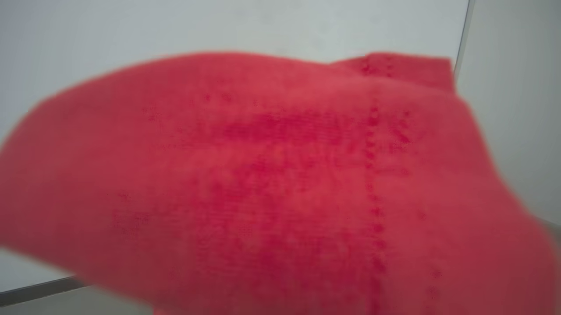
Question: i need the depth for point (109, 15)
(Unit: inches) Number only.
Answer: 18.6

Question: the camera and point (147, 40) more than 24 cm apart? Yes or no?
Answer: Yes

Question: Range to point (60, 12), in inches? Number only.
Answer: 17.0

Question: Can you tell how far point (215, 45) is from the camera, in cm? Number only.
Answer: 58.5

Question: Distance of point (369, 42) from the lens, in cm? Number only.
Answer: 79.2

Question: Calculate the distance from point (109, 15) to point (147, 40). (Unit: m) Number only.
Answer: 0.086

